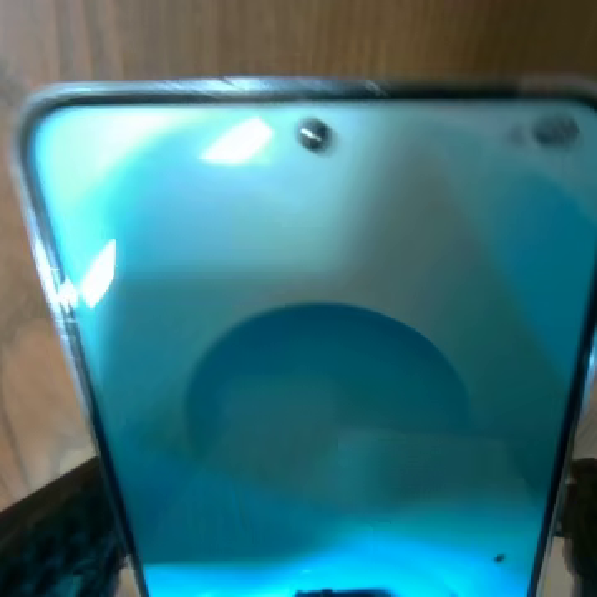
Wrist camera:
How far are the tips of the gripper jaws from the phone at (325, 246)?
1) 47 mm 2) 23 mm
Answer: 1
